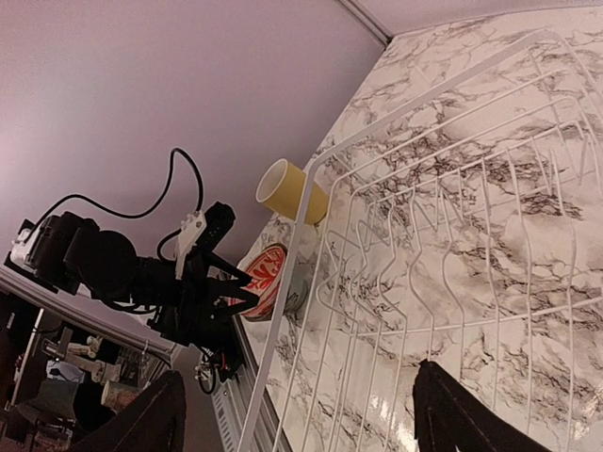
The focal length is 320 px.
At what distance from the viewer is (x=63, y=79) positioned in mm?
518

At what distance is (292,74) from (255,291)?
0.492 metres

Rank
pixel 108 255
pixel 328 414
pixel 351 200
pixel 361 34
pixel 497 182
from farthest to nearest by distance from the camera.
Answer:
pixel 361 34, pixel 351 200, pixel 328 414, pixel 497 182, pixel 108 255

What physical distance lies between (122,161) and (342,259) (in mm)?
509

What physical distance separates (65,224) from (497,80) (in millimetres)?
562

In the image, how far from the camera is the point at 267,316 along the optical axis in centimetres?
43.4

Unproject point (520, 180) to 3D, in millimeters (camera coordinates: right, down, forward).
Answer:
(227, -43, 270)

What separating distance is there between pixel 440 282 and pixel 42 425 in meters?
3.627

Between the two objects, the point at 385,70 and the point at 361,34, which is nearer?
the point at 385,70

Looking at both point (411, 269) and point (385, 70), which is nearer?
point (411, 269)

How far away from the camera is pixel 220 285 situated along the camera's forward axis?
0.353 m

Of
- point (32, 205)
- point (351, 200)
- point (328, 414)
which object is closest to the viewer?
point (328, 414)

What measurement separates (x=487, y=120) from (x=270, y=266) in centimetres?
36.9

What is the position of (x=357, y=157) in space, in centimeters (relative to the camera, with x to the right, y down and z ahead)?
(10.8, -11.2, 53.8)

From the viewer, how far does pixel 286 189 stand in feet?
1.589

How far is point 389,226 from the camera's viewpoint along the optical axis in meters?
0.388

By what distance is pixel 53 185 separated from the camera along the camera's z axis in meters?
0.582

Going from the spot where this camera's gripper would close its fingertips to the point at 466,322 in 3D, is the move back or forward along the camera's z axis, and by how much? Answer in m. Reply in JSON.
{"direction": "forward", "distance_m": 0.162}

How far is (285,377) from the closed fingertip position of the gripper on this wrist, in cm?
35.5

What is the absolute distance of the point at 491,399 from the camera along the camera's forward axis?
0.199m

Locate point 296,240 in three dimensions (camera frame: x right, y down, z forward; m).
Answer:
(0.003, 0.018, 0.341)

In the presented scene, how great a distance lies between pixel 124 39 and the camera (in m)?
0.539

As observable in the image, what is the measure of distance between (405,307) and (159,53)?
65.0 centimetres

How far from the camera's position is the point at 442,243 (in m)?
0.321

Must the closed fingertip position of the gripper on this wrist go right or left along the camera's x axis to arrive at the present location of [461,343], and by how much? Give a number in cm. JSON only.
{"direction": "right", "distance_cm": 14.7}

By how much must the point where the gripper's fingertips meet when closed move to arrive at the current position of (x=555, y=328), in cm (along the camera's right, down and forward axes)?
(20.1, 2.9, 9.2)
